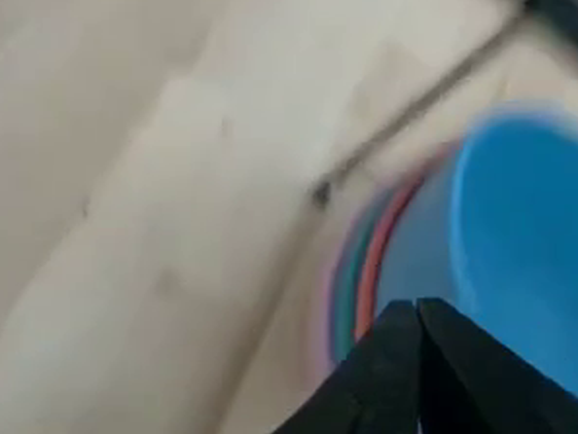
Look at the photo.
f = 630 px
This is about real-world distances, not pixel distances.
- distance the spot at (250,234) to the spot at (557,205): 16.3 cm
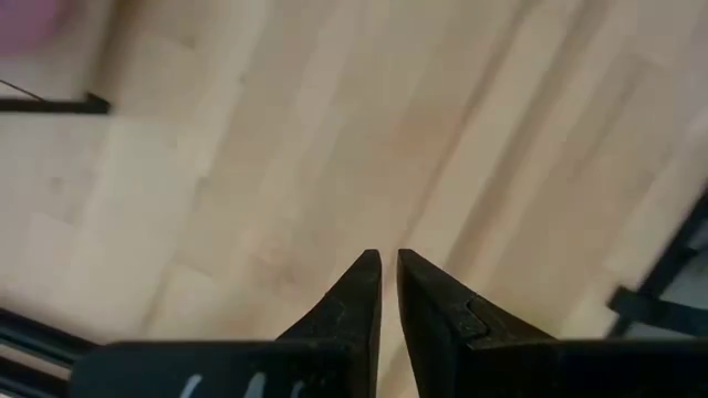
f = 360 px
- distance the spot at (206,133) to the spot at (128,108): 7.1 cm
